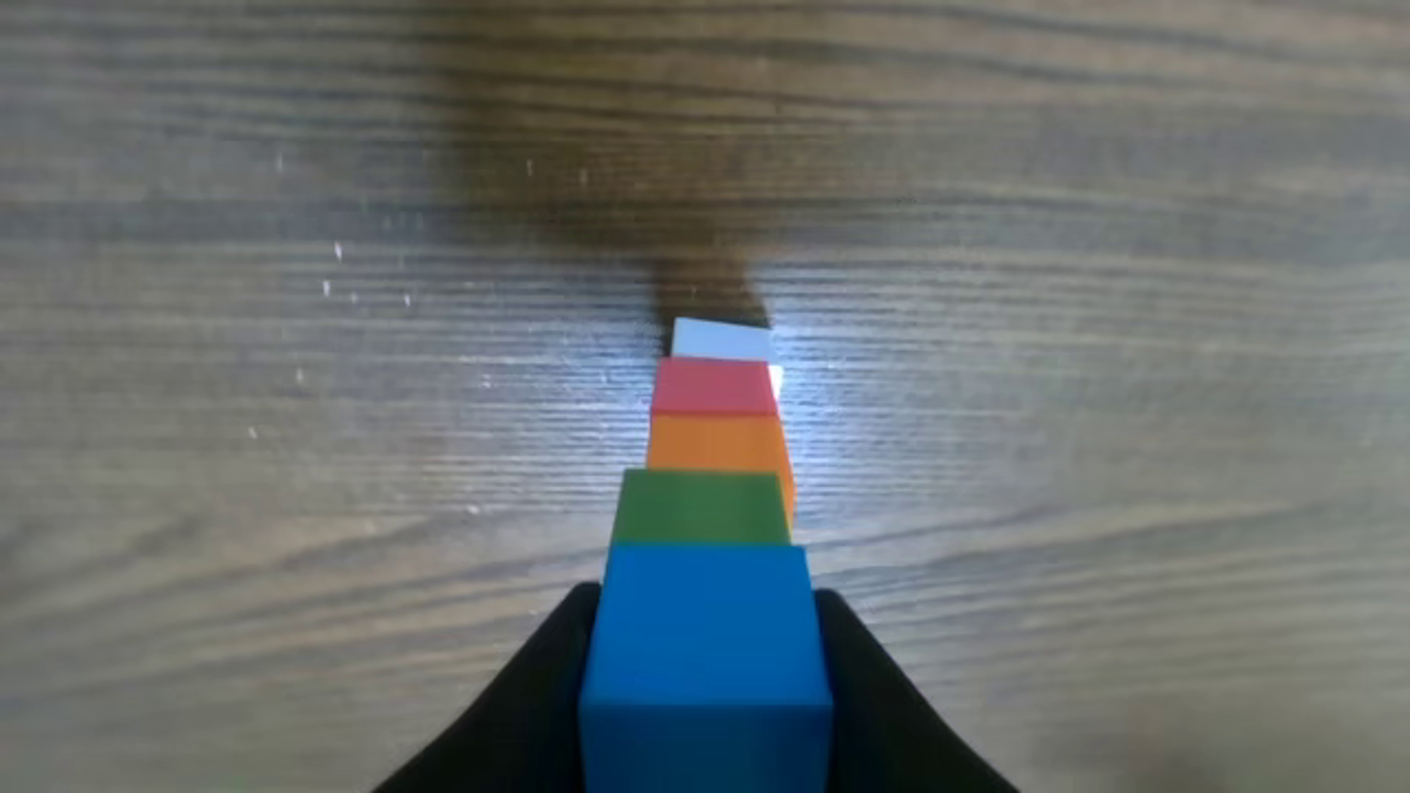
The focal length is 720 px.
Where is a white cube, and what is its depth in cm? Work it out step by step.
Pixel: (721, 342)
Endpoints: (674, 324), (778, 366)
Size in pixels = sqrt((778 - 674)**2 + (366 - 324)**2) = 112 px
Actual size ~ 3.0 cm
Depth = focal length * actual size / size in pixels = 720 * 3.0 / 112 = 19.3 cm
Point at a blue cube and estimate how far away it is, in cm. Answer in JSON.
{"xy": [706, 639], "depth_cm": 8.3}
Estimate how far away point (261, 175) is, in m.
0.174
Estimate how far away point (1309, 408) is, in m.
0.204
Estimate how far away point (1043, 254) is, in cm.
18.5
